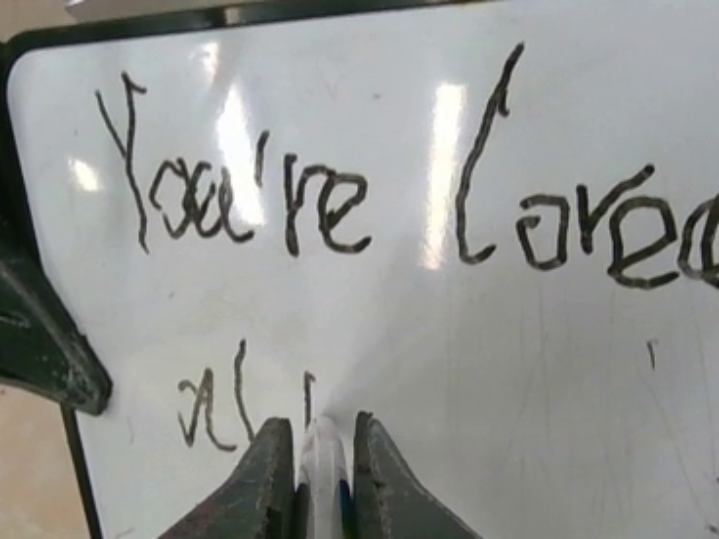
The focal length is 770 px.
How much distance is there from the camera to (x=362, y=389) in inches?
8.20

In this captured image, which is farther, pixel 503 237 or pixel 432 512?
pixel 503 237

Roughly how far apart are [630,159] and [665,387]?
0.053 m

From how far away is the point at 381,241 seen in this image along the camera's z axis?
0.195 m

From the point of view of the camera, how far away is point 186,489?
24.7 cm

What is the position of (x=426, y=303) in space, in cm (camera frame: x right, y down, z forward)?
(1.7, 0.9, 19.5)

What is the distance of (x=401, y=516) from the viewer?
94 millimetres

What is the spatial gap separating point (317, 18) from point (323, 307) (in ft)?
0.239

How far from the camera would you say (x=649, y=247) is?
0.558 feet

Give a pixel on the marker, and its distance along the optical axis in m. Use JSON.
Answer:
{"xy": [325, 520], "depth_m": 0.105}

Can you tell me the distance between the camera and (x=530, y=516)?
19.7cm

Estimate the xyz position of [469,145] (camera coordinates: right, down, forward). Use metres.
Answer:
(0.025, -0.028, 0.180)

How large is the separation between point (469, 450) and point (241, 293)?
7.7 centimetres

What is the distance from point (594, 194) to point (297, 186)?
7.4cm

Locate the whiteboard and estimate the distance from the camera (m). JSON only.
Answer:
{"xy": [604, 422], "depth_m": 0.184}

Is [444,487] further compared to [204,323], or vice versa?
[204,323]

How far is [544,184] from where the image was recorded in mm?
176

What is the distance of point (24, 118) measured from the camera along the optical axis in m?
0.231

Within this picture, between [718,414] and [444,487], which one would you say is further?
[444,487]
